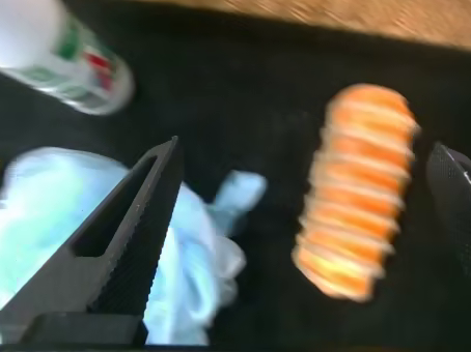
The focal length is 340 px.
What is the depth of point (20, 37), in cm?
16.4
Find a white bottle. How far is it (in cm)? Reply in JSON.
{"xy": [16, 30], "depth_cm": 16.1}
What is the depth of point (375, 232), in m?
0.218
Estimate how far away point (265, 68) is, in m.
0.268
